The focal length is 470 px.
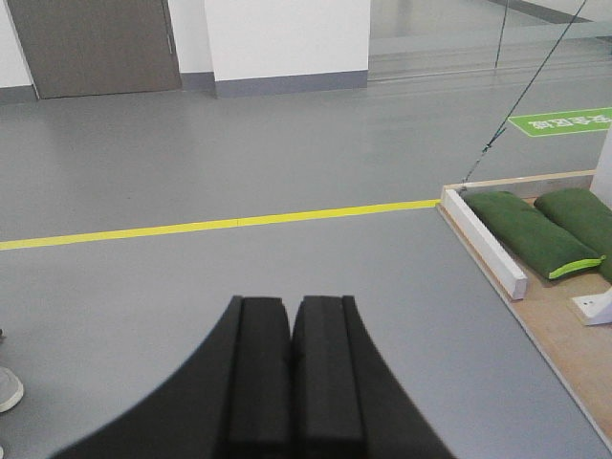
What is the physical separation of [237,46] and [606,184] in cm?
203.4

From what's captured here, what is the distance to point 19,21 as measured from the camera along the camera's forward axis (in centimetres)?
282.5

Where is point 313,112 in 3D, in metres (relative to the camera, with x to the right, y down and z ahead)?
(0.104, -0.549, 2.684)

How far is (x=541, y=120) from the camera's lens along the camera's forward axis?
2.419m

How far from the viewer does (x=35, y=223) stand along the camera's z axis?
6.034 feet

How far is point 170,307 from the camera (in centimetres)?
140.2

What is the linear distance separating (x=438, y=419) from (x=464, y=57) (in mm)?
2722

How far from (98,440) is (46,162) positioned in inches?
99.54

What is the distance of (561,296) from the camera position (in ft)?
4.366

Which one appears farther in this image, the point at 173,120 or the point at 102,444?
the point at 173,120

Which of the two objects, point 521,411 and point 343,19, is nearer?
point 521,411

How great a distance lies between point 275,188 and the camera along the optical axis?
1966 mm

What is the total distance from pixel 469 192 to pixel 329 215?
51.2cm

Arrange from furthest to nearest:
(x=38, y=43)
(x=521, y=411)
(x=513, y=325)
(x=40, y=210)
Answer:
1. (x=38, y=43)
2. (x=40, y=210)
3. (x=513, y=325)
4. (x=521, y=411)

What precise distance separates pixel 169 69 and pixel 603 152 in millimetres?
2466

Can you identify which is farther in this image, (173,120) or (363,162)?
(173,120)

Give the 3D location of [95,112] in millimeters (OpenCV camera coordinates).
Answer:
(-1202, -582, 2862)

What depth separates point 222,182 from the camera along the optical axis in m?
2.039

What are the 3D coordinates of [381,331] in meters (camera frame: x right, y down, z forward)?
(0.233, 0.331, 1.280)

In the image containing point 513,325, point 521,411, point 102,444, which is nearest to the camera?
point 102,444

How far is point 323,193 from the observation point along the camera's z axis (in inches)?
75.42

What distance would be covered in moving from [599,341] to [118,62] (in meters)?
2.929

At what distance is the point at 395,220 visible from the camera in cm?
172.0
